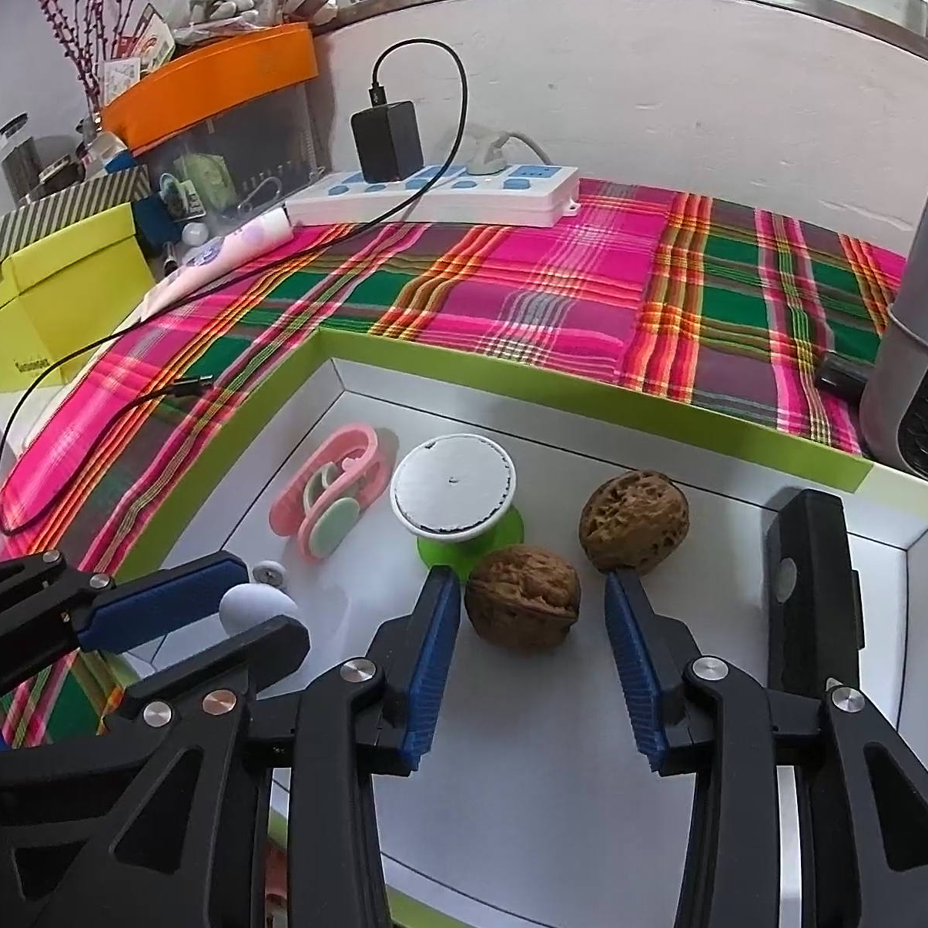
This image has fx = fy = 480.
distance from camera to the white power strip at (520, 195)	28.2cm
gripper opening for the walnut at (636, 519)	3.0cm
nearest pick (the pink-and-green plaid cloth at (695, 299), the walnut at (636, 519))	the walnut
